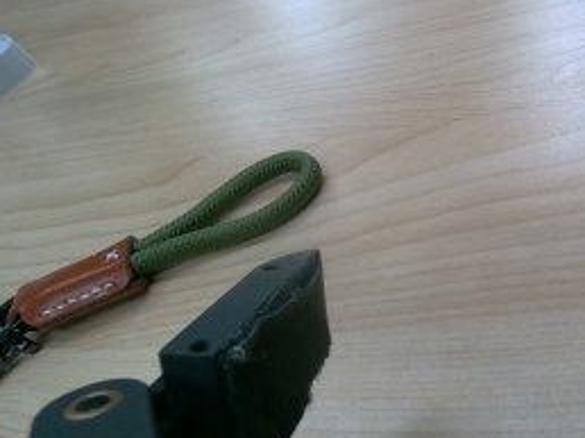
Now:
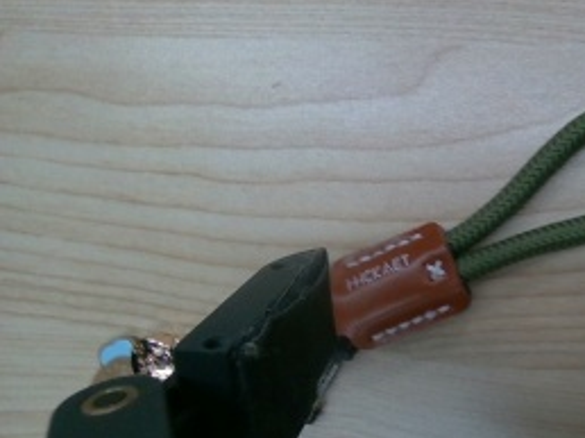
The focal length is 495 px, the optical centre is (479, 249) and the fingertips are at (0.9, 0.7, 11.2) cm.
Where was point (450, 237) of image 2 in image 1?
[139, 241]
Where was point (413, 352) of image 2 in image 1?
[83, 345]
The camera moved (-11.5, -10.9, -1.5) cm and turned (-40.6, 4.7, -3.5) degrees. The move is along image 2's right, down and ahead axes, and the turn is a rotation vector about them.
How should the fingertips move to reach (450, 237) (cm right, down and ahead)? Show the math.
Match in image 1: (139, 241)
Lens distortion: small
With the camera's turn undone = (139, 241) rotated by (40.6, -4.7, 3.5) degrees = (-57, -249)
Parallax in x = -57 - 450 = -507 px
Pixels from centre = -57 - 479 = -536 px
Depth = (focal length * move right - pixels from centre * move ahead) / parallax = (495 * (-11.5) - (-536) * (-1.5)) / (-507) = (-5692.5 - 804) / (-507) = -6496.5 / (-507) = 12.8 cm
Right of the camera = (x - centre x) * depth / focal length = (450 - 479) * 12.8 / 495 = -0.7 cm
Down from the camera = (y - centre y) * depth / focal length = (237 - 249) * 12.8 / 495 = -0.3 cm
Offset = (right, down, depth) - fingertips = (-0.7, -0.3, 12.8) - (0.9, 0.7, 11.2) = (-1.6, -1.0, 1.6) cm
Would the fingertips close on that exact spot? no
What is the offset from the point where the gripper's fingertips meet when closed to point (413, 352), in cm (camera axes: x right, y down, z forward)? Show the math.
Match in image 1: (83, 345)
Lens distortion: small
With the camera's turn undone = (83, 345) rotated by (40.6, -4.7, 3.5) degrees = (-54, -75)
Parallax in x = -54 - 413 = -467 px
Pixels from centre = -54 - 479 = -533 px
Depth = (focal length * move right - pixels from centre * move ahead) / parallax = (495 * (-11.5) - (-533) * (-1.5)) / (-467) = (-5692.5 - 799.5) / (-467) = -6492 / (-467) = 13.9 cm
Right of the camera = (x - centre x) * depth / focal length = (413 - 479) * 13.9 / 495 = -1.9 cm
Down from the camera = (y - centre y) * depth / focal length = (352 - 249) * 13.9 / 495 = 2.9 cm
Offset = (right, down, depth) - fingertips = (-1.9, 2.9, 13.9) - (0.9, 0.7, 11.2) = (-2.8, 2.2, 2.7) cm
Would the fingertips close on that exact spot? no
